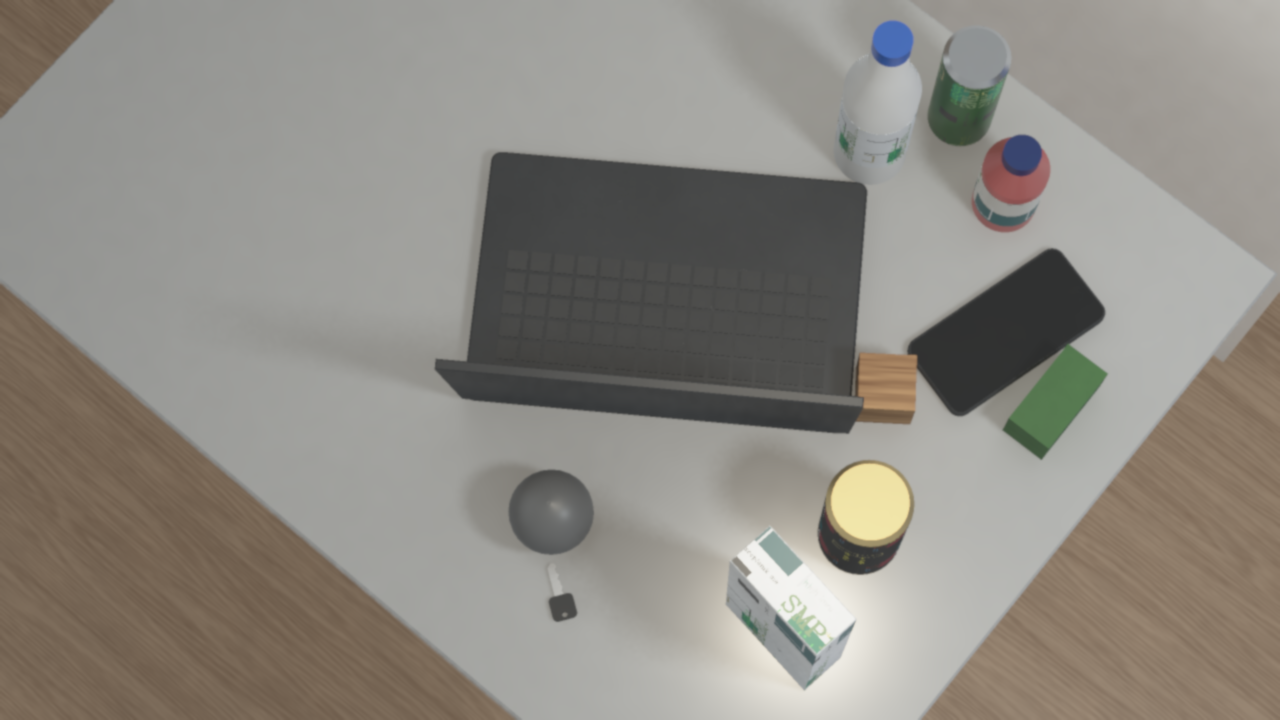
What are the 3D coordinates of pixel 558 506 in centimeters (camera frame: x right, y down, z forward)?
(-6.2, 11.2, 184.3)

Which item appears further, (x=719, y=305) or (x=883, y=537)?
(x=719, y=305)

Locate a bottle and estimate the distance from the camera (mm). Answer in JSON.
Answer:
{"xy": [1010, 183], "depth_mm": 1879}

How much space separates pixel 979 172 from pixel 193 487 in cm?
111.7

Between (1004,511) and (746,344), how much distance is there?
24.4 cm

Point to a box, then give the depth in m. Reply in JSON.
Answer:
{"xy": [788, 608], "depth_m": 1.701}

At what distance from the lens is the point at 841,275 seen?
194.6 centimetres

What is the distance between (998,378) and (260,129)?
2.107 ft

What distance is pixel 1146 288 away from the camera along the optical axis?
1.951 metres

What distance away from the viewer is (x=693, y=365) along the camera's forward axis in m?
1.927

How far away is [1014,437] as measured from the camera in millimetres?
1914

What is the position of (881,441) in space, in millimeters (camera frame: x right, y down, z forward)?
(193, 65, 1920)

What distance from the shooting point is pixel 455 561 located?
1.900 m

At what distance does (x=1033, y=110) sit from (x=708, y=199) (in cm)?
28.2

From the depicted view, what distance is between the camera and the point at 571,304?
194.3cm

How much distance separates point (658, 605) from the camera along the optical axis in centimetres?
188.8

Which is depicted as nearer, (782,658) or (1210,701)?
(782,658)

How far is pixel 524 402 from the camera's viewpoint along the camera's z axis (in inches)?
75.15

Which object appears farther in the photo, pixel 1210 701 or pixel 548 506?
pixel 1210 701
